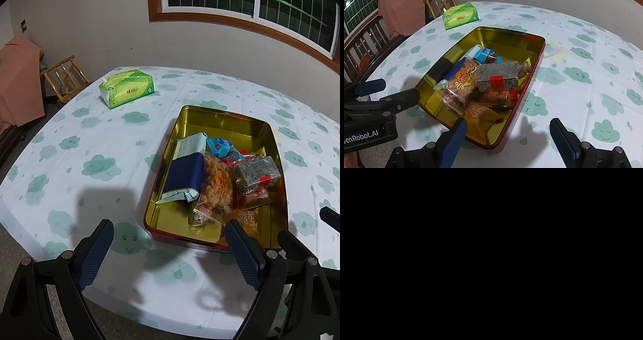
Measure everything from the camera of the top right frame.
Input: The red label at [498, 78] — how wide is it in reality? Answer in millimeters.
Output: 18
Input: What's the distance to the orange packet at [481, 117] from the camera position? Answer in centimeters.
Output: 16.7
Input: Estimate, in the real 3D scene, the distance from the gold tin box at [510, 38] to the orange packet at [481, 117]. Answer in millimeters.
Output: 197
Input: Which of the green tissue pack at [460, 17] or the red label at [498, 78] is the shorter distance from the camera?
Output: red label
